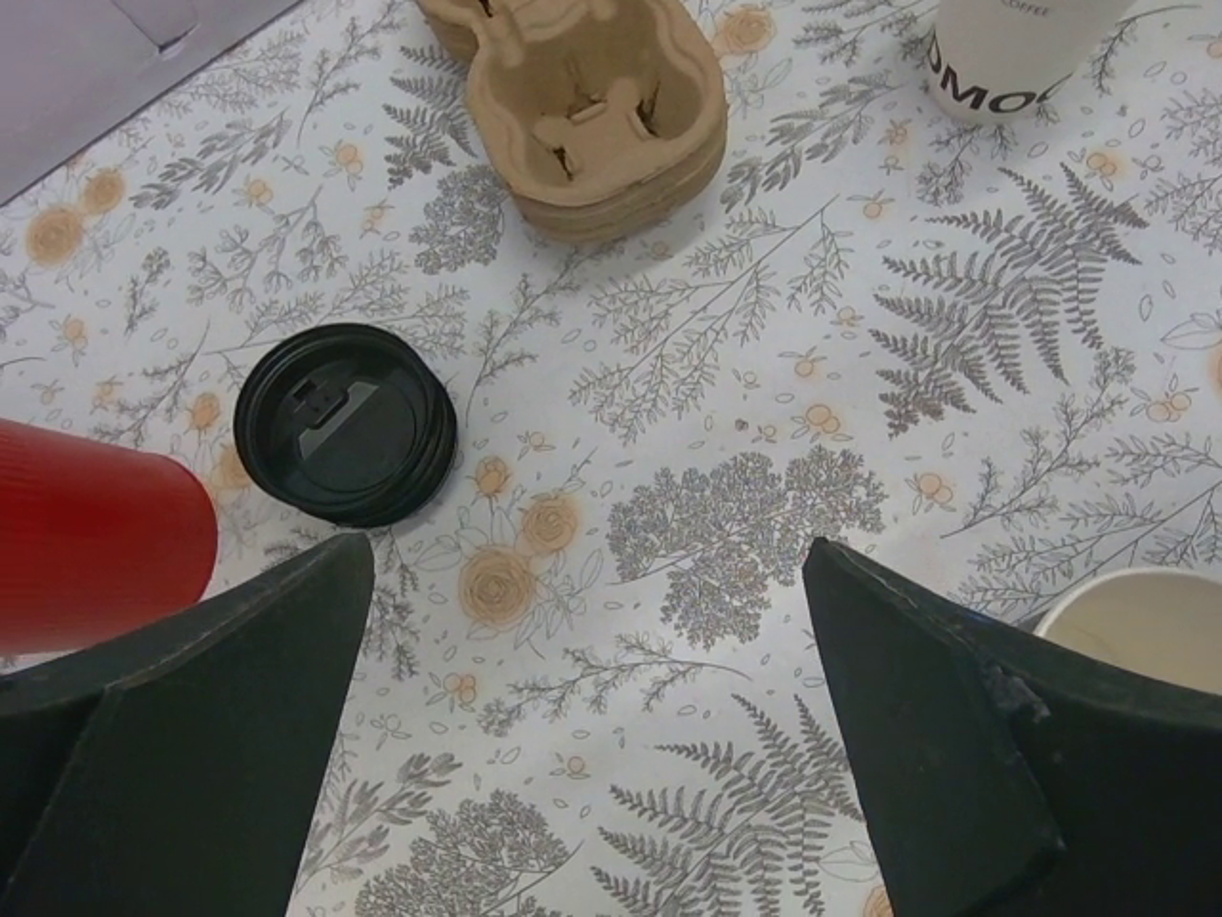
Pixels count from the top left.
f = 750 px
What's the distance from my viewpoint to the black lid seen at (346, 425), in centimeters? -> About 35.3 centimeters
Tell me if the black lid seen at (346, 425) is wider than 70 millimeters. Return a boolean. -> True
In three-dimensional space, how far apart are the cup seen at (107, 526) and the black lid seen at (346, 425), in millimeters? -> About 113 millimeters
